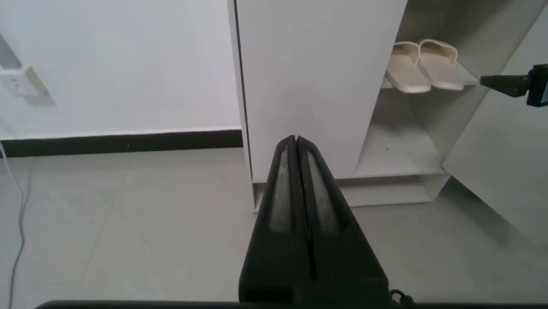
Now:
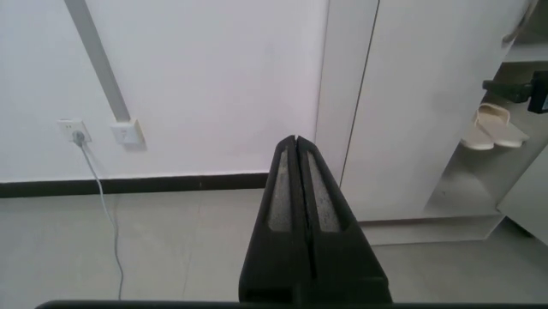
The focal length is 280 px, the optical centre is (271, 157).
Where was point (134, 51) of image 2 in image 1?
out of view
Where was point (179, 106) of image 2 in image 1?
[75, 49]
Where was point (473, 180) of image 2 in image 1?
[423, 136]
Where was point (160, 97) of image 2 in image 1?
[49, 38]
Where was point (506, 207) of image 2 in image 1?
[450, 164]
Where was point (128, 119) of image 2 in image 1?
[19, 66]
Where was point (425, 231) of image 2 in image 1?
[368, 193]
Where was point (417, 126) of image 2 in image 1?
[321, 56]
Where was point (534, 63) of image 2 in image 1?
out of view
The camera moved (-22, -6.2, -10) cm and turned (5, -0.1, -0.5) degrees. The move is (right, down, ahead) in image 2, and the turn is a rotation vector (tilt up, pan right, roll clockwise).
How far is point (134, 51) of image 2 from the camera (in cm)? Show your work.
Same point in image 1: out of view, so can't triangulate
Depth by eye ≈ 71.9 cm
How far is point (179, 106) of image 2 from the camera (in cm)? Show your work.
Same point in image 1: (75, 49)
Lens distortion: small
Without the rotation = (75, 49) rotated by (-5, 0.1, 0.5) degrees = (82, 75)
Parallax in x = 82 - 179 = -97 px
Pixels from centre = 82 - 271 = -189 px
Depth = (focal length · move right - pixels from centre · move ahead) / parallax = (280 · (-22) - (-189) · (-10)) / (-97) = (-6160 - 1890) / (-97) = -8050 / (-97) = 83.0 cm
